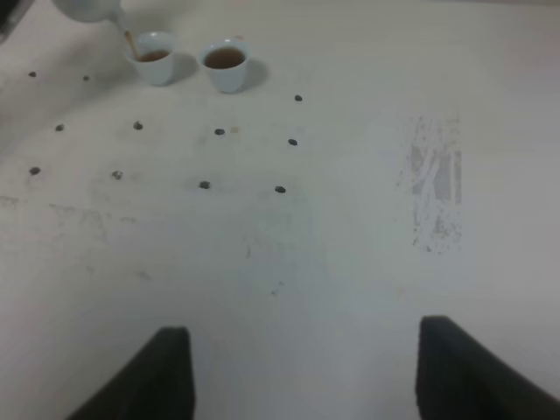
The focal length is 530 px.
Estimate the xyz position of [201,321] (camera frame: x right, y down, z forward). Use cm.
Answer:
(-5.9, 8.3, 40.8)

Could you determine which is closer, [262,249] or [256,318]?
[256,318]

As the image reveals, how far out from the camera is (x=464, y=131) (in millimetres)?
523

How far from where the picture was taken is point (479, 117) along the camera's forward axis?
53.4cm

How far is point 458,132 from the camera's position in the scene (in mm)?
523

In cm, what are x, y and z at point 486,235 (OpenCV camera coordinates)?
(17.4, 1.8, 44.2)

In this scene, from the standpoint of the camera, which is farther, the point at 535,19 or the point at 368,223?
the point at 535,19

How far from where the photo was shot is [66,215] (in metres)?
0.483

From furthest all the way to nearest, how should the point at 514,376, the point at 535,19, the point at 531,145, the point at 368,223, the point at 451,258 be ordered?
the point at 535,19 → the point at 531,145 → the point at 368,223 → the point at 451,258 → the point at 514,376

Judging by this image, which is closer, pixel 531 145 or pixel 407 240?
pixel 407 240

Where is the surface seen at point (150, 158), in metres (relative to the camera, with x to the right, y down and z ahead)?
(-0.127, -0.055, 0.525)

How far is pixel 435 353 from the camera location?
10.6 cm

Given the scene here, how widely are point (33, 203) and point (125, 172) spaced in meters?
0.087

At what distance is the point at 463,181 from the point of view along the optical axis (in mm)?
482

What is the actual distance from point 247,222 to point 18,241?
0.659ft

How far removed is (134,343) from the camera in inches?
15.75

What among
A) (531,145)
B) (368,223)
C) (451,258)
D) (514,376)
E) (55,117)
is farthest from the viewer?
(55,117)

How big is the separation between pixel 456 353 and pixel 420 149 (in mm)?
436

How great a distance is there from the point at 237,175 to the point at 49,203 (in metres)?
0.176

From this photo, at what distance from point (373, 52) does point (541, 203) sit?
10.42 inches

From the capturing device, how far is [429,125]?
532mm

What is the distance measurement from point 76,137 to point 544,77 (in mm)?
498

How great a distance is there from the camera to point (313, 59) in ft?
2.012
